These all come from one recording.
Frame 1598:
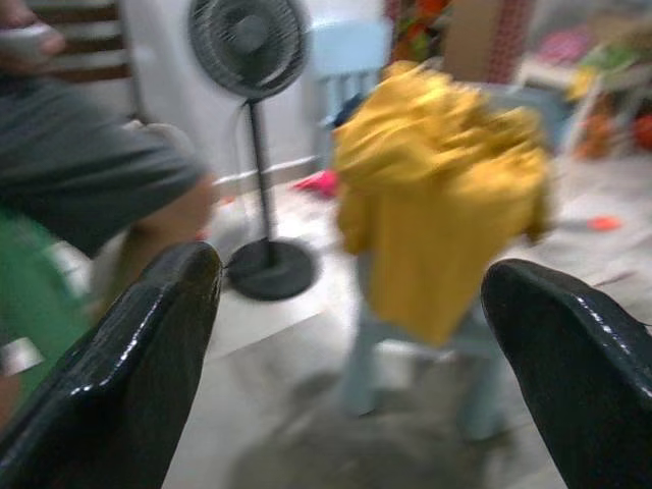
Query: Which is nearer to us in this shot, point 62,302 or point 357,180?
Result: point 357,180
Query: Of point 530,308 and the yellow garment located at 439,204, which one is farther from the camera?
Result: the yellow garment located at 439,204
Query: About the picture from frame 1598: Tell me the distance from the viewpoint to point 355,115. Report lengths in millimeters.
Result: 609 millimeters
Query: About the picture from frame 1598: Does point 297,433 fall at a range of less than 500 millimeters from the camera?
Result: no
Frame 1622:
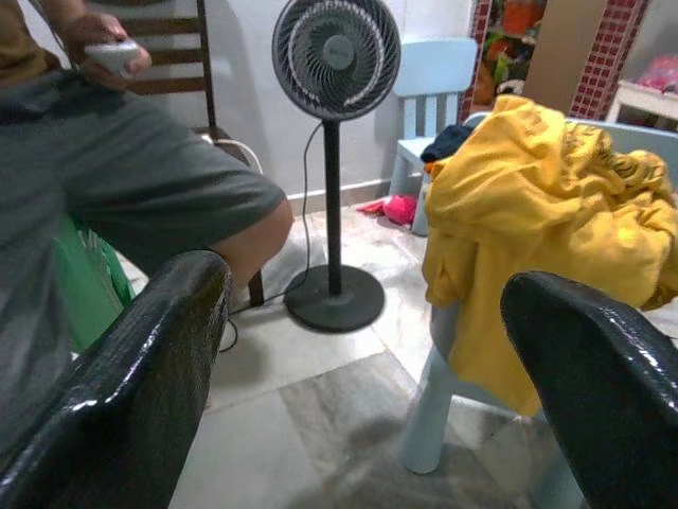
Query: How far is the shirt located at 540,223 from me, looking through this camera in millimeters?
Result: 474 millimeters
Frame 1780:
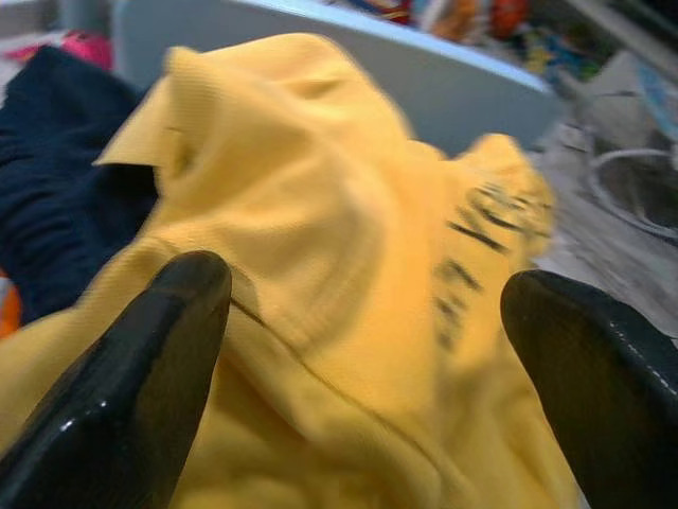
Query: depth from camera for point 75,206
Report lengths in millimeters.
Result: 153 millimeters
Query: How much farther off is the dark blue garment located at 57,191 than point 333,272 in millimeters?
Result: 43 millimeters
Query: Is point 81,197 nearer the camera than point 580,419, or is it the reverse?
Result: point 580,419
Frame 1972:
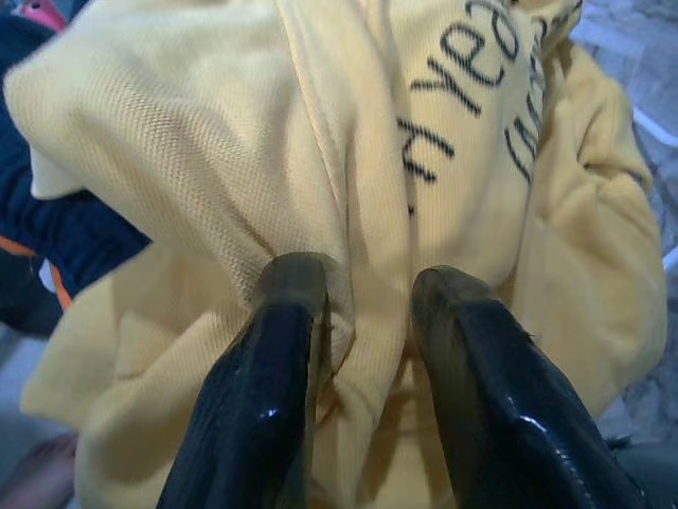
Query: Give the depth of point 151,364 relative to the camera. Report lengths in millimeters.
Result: 113 millimeters
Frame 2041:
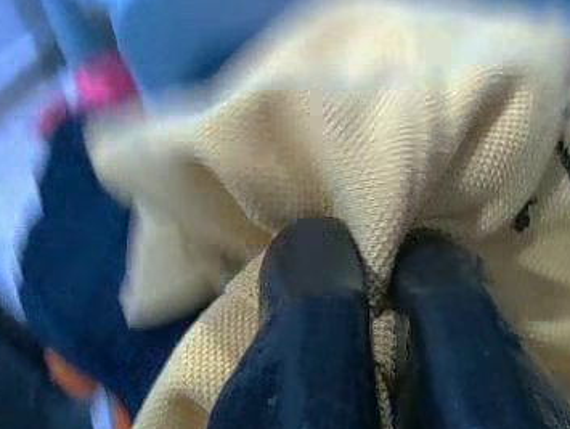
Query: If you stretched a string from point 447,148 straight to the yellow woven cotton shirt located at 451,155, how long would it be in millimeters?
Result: 2 millimeters
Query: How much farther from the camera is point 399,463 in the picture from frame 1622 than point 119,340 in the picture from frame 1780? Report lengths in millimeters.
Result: 849 millimeters
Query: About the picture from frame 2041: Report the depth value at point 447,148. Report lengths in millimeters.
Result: 92 millimeters
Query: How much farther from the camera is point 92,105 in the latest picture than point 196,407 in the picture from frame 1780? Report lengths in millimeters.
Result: 1111 millimeters
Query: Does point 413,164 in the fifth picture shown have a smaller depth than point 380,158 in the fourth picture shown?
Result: yes
